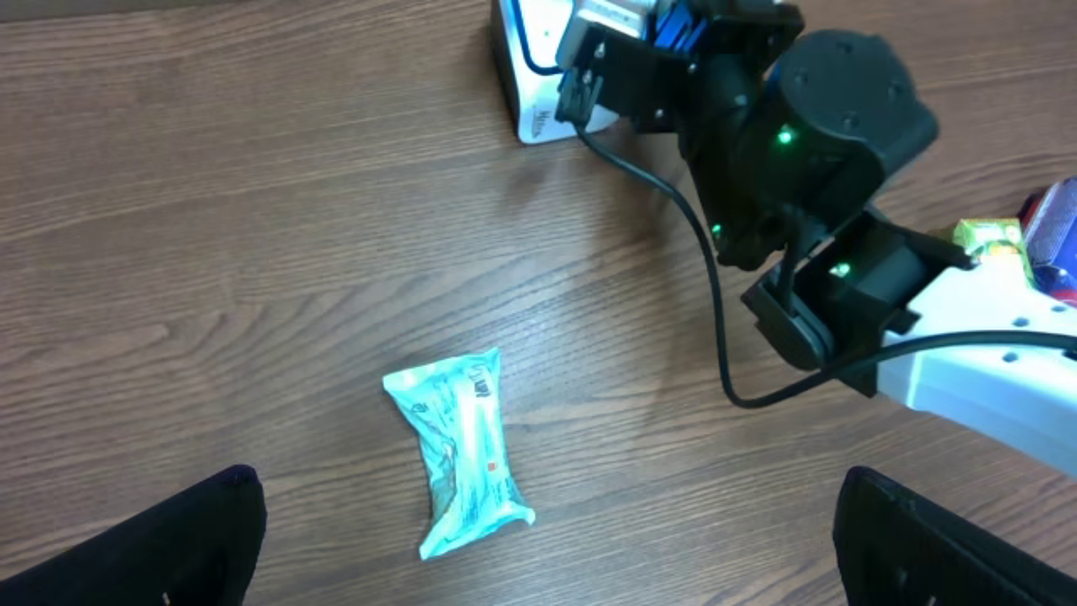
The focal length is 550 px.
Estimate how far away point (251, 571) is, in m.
0.09
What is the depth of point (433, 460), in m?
0.39
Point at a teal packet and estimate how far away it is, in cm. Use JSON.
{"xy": [446, 393], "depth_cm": 37.8}
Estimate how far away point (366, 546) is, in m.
0.38
